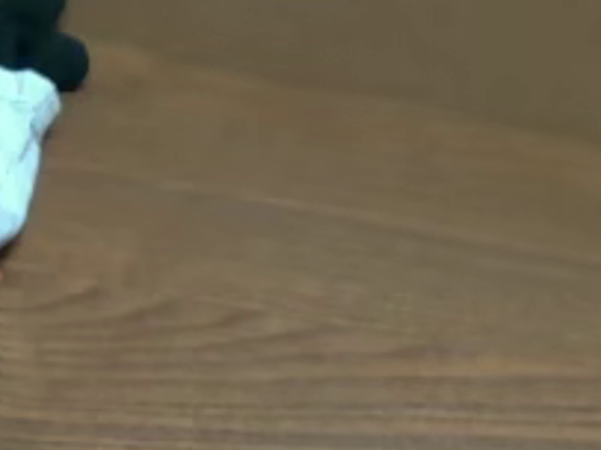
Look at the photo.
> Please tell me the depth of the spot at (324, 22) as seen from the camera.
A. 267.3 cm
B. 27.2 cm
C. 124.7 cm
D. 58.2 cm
D. 58.2 cm
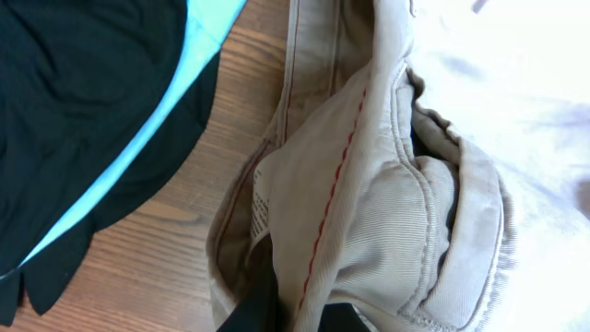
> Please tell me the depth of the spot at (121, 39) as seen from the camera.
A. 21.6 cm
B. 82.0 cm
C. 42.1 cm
A. 21.6 cm
